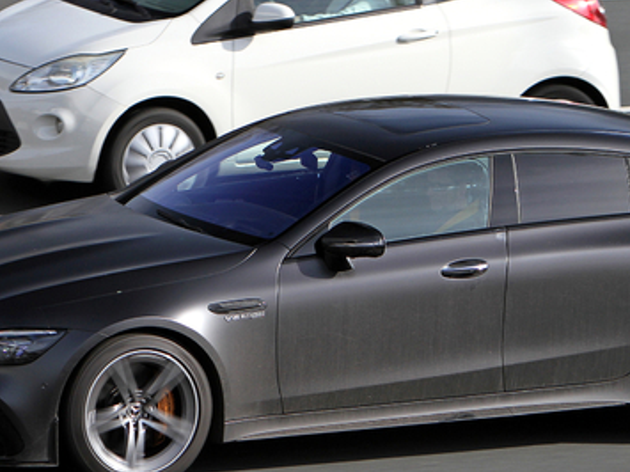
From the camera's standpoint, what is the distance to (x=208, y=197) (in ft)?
45.7

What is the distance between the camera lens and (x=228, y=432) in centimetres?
1262

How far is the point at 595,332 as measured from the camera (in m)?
13.5

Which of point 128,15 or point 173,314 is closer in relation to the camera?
point 173,314

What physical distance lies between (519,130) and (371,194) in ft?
3.32

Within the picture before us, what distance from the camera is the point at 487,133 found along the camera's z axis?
13.8 m

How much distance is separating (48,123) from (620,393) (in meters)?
6.91

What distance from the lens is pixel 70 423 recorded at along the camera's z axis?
12018 mm

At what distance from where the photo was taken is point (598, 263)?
13414 millimetres

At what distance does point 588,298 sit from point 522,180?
56 centimetres

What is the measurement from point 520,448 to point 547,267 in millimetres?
828

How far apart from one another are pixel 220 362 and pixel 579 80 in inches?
382

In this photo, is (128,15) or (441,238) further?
(128,15)

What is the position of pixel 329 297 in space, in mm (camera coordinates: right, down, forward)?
(53, 229, 12723)

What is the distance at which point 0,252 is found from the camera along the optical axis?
13.1 metres

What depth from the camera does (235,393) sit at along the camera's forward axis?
12.6 meters

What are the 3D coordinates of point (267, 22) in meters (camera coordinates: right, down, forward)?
(-0.29, -1.27, 20.27)

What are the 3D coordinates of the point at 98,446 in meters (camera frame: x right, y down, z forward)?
(-0.77, 0.75, 12.19)

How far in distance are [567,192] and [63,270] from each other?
88.3 inches

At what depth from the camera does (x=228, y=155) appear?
47.7 feet

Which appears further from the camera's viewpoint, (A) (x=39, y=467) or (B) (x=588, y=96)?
(B) (x=588, y=96)
